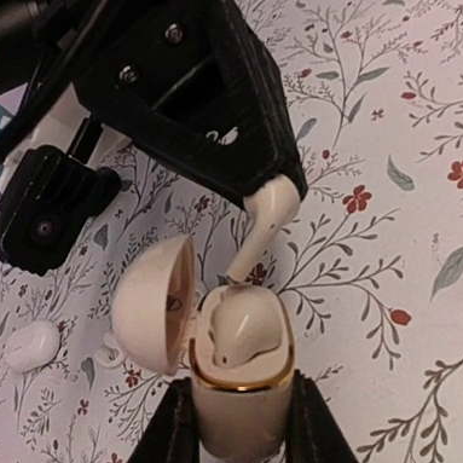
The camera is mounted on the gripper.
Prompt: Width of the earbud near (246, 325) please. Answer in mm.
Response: 14 mm

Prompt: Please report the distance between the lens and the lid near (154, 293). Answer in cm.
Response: 8.1 cm

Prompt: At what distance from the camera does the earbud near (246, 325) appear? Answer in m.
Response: 0.078 m

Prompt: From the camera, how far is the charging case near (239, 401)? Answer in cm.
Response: 7.2 cm

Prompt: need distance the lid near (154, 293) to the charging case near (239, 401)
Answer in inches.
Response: 1.1 in

